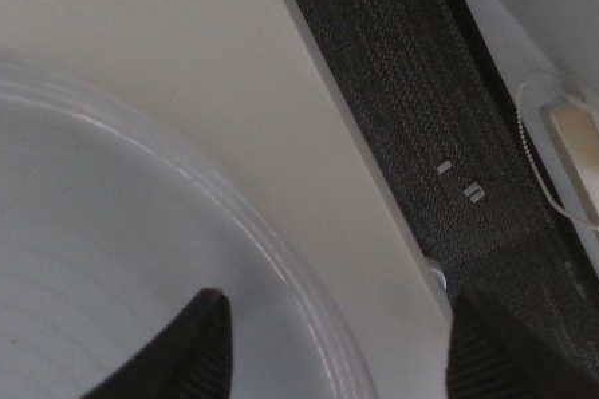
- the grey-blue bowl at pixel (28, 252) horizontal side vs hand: left
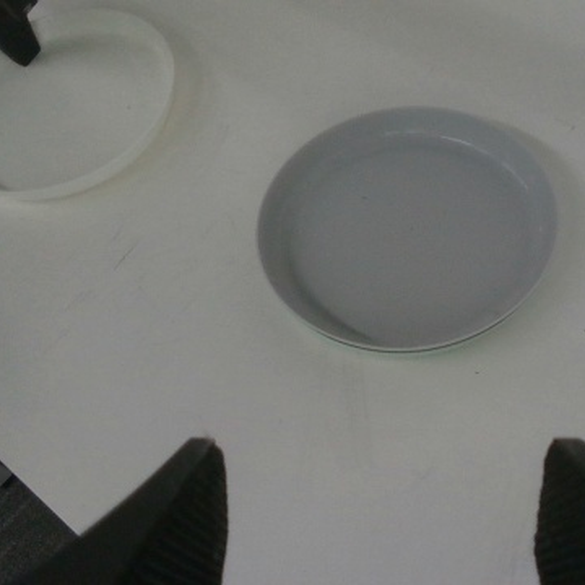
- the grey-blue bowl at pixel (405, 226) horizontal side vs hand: right
